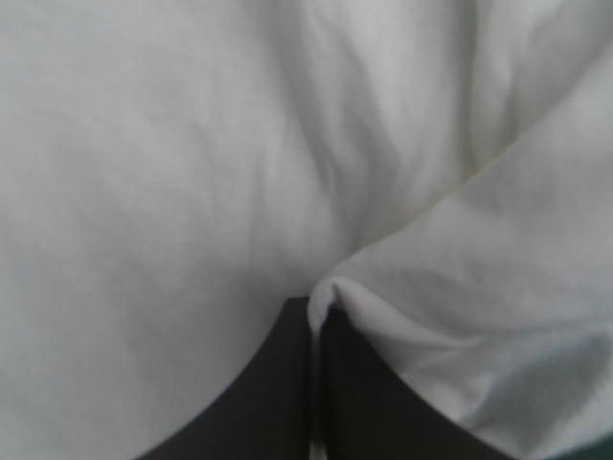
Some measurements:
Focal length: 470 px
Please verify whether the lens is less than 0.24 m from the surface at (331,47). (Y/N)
Y
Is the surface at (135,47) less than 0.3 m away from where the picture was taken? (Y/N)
Y
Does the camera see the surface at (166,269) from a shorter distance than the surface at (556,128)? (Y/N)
N
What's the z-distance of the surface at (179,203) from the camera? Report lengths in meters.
0.123
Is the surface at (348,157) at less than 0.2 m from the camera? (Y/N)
Y
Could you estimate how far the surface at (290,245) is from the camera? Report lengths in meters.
0.122
